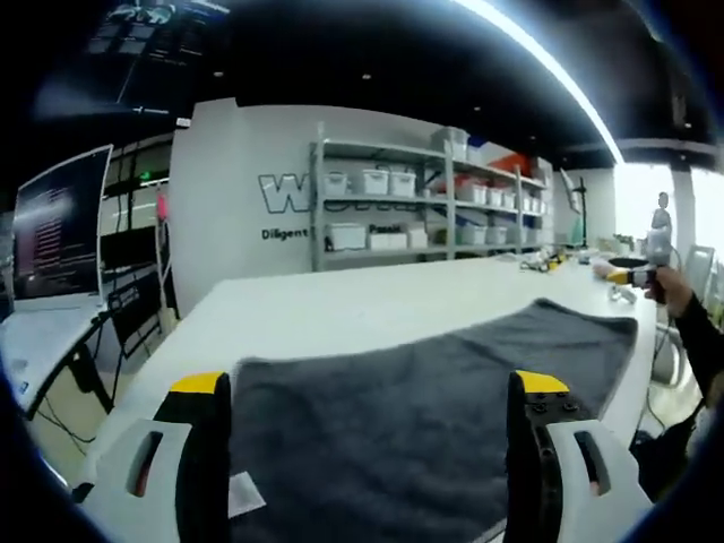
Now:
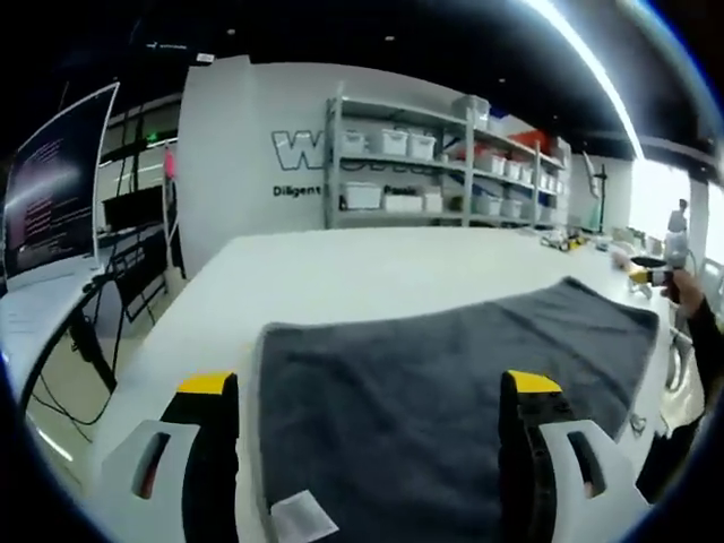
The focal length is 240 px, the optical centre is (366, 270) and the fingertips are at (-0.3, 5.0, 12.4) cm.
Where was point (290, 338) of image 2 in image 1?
[261, 370]
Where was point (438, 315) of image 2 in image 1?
[393, 348]
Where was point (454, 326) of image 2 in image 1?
[409, 357]
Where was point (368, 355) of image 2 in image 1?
[324, 384]
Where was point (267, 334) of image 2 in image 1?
[242, 366]
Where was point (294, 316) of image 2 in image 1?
[269, 351]
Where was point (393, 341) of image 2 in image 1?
[349, 372]
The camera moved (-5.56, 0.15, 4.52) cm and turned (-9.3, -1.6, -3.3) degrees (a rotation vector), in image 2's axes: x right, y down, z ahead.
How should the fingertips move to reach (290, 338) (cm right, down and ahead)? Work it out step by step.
In image 1: (261, 370)
Lens distortion: too large to triangulate
Depth ≈ 28.1 cm
Right of the camera ≈ -9.5 cm
Down from the camera ≈ 8.5 cm
From the fingertips = (right, down, depth) - fingertips = (-9.5, 8.5, 28.1) - (-0.3, 5.0, 12.4) = (-9.2, 3.5, 15.7) cm
Between the fingers? no
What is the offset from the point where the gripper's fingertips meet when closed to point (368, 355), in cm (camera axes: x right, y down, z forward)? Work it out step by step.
In image 1: (324, 384)
Lens distortion: too large to triangulate
Depth ≈ 26.2 cm
Right of the camera ≈ 0.3 cm
Down from the camera ≈ 9.7 cm
From the fingertips = (right, down, depth) - fingertips = (0.3, 9.7, 26.2) - (-0.3, 5.0, 12.4) = (0.6, 4.7, 13.8) cm
Between the fingers? no
